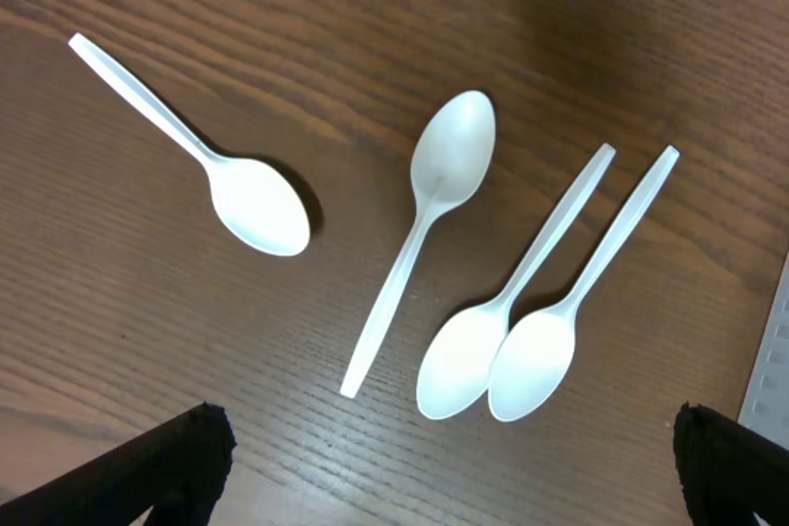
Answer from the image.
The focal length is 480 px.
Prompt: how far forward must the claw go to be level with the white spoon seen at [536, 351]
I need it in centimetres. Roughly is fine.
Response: 12 centimetres ahead.

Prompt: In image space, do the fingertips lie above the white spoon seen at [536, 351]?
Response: No.

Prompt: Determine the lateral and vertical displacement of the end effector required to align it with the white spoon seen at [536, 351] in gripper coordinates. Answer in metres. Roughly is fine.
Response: It's 0.05 metres right and 0.07 metres down.

